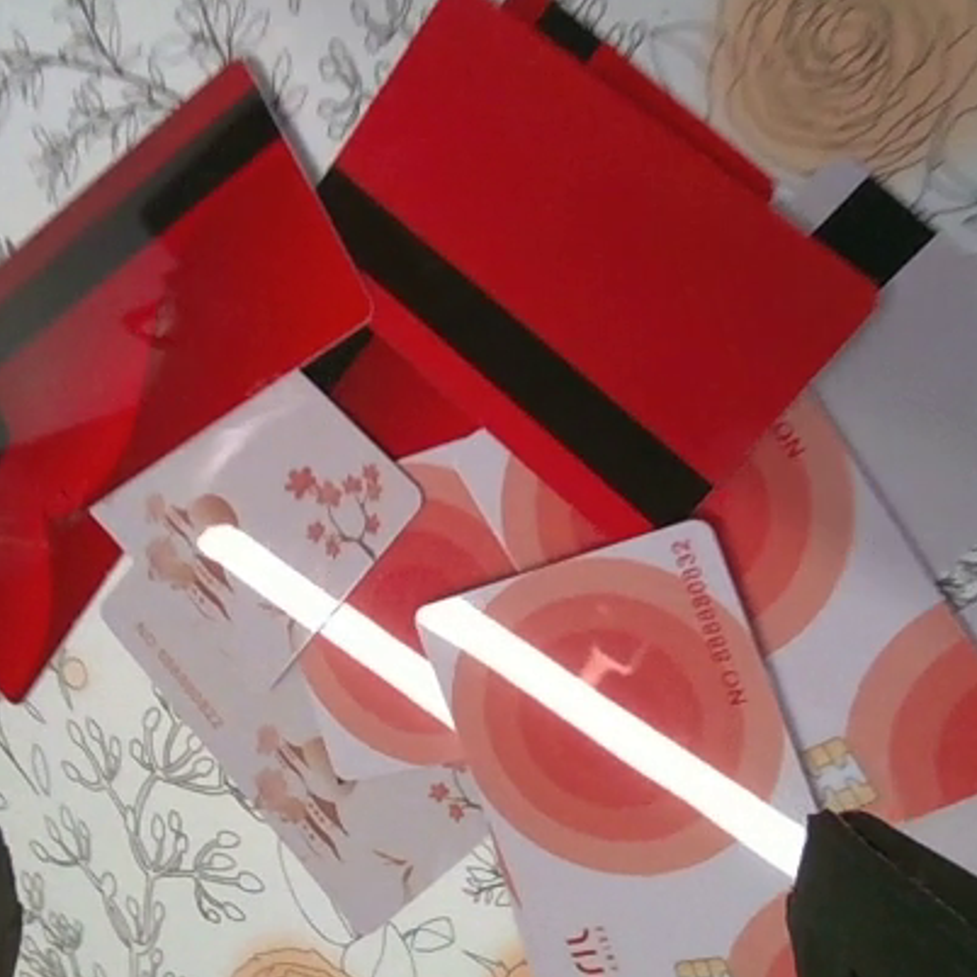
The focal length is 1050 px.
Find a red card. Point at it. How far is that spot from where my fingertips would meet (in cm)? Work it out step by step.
Where the fingertips would meet: at (414, 873), depth ≈ 9.5 cm
Red card: at (606, 300), depth ≈ 16.5 cm
Ahead = object depth - fingertip depth = 16.5 - 9.5 = 7.0 cm
Right of the fingertips ≈ 3.2 cm
Down from the fingertips ≈ -6.6 cm
Straight-line distance = √(ahead² + right² + down²) = √(7.0² + 3.2² + (-6.6)²) = 10.1 cm
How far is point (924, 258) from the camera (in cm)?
14.7
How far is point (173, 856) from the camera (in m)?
0.219
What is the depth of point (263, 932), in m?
0.211
